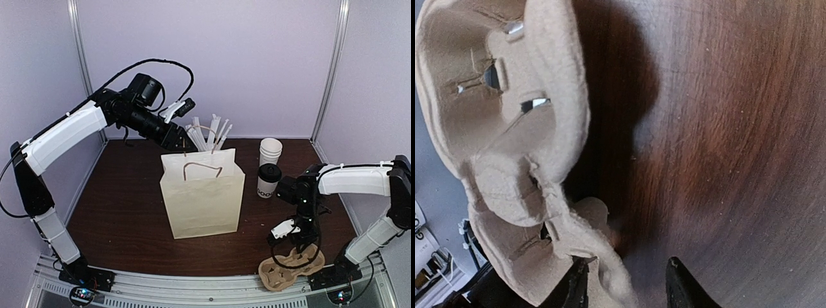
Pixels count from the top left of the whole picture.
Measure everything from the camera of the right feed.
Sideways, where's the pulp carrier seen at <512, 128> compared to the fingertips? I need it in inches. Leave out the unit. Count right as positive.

-2.2

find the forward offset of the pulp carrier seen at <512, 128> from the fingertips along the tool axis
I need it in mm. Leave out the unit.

30

